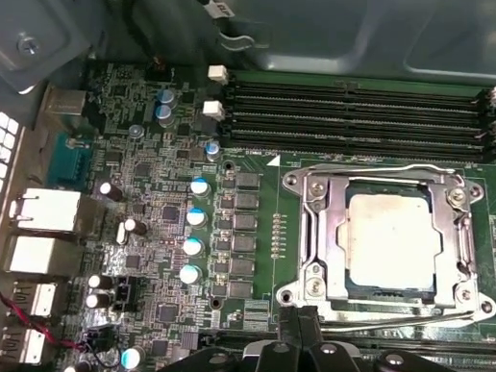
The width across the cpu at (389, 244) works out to 5 centimeters.
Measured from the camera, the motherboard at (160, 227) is 19 centimeters away.
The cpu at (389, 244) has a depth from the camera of 18 centimeters.
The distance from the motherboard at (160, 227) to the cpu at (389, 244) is 11 centimeters.
